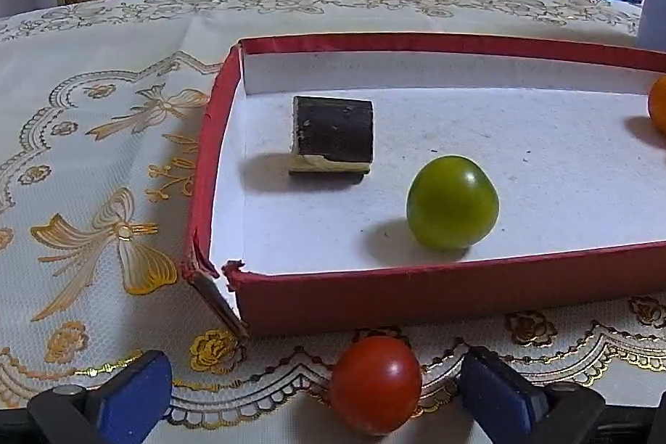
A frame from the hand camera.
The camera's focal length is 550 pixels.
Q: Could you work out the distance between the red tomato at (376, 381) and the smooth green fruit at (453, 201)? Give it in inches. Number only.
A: 3.1
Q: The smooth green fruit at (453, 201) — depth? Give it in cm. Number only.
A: 18.9
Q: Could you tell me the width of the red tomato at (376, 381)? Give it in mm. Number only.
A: 25
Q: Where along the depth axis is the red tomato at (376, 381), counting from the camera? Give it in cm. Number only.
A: 13.8
